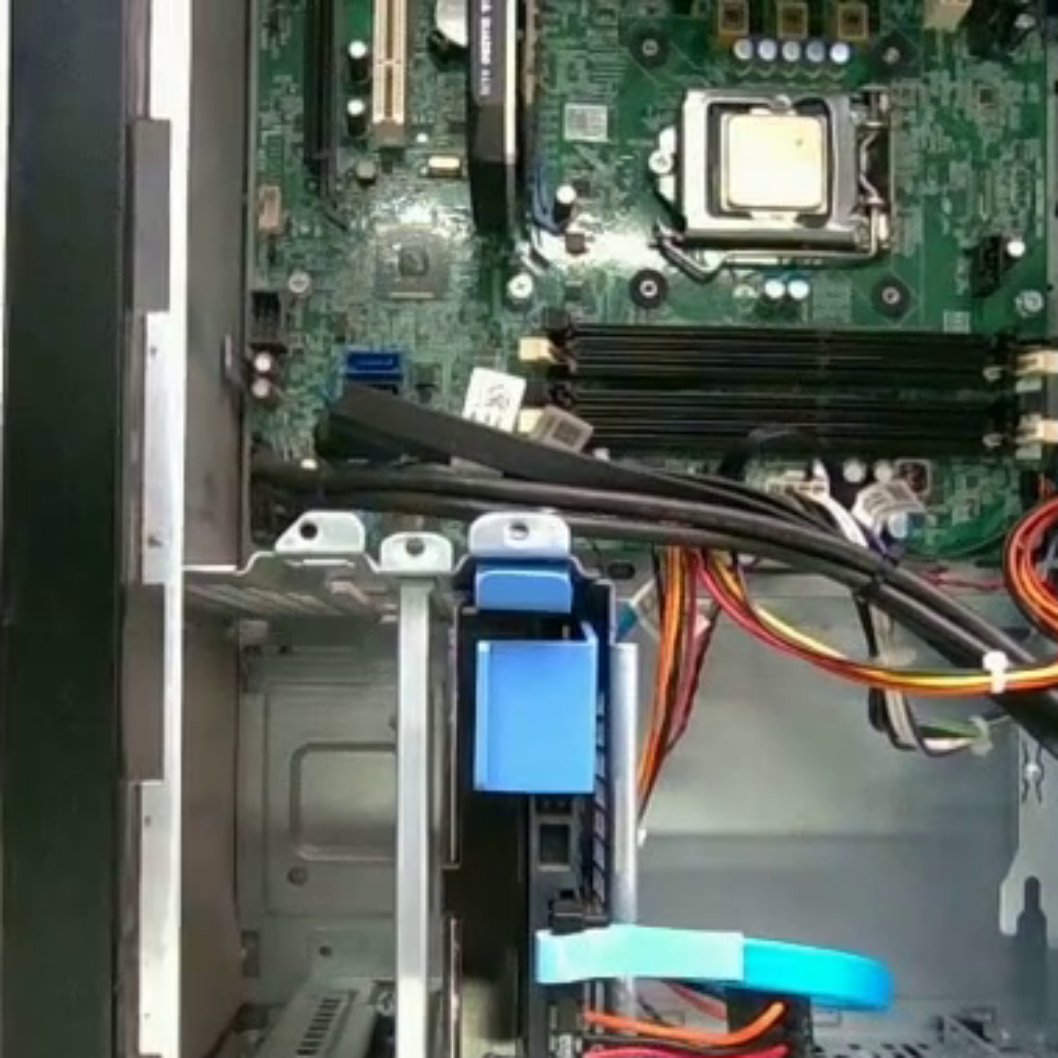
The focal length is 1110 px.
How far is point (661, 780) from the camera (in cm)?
35.0
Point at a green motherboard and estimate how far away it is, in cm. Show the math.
Location: (368, 254)
Edges: (251, 225), (1048, 225)
Span in the image = 1048 − 251 = 797 px
Real span ≈ 24.7 cm
Depth = focal length × real span / span in the image = 1110 × 24.7 / 797 = 34.4 cm
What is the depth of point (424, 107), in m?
0.333
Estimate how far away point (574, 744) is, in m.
0.191
